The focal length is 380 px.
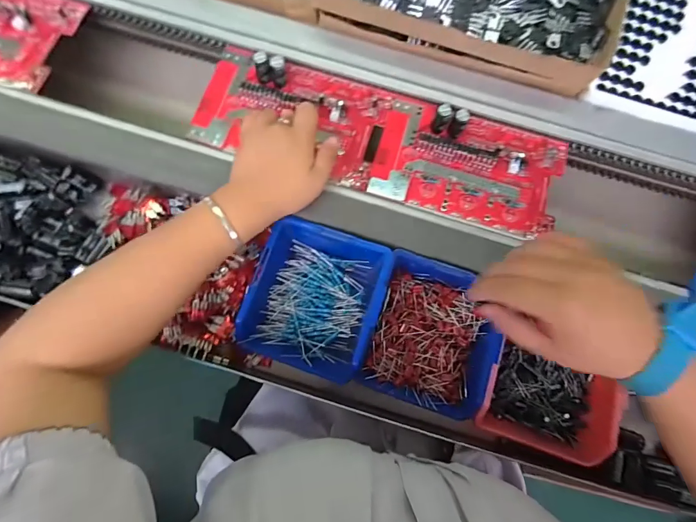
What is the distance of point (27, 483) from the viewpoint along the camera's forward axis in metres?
0.176

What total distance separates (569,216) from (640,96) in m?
0.183

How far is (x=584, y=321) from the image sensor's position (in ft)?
0.782

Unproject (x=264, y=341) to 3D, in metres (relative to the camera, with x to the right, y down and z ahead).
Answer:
(-0.082, 0.078, 0.368)

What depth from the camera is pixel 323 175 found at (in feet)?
1.131

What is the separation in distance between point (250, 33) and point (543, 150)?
0.356 m

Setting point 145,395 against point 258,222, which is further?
point 145,395

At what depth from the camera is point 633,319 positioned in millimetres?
235

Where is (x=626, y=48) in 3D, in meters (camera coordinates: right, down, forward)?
(0.321, -0.245, 0.434)

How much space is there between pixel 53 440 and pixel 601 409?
41.4 centimetres

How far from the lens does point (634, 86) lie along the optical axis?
429 mm

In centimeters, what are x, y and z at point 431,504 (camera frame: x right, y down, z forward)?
(5.7, 16.5, 25.6)

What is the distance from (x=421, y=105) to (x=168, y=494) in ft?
1.776

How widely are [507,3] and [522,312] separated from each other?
0.335 metres

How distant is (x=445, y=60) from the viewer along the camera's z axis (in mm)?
428

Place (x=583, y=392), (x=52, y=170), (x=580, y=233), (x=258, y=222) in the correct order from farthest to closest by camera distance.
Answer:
1. (x=580, y=233)
2. (x=52, y=170)
3. (x=583, y=392)
4. (x=258, y=222)

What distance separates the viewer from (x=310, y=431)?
1.322 ft

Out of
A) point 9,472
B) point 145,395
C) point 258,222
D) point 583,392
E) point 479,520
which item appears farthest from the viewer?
point 145,395

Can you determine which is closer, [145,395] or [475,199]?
[475,199]

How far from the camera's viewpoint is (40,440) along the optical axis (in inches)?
7.95

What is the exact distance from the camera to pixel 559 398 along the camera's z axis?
0.366 metres

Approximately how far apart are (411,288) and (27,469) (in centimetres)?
31.0
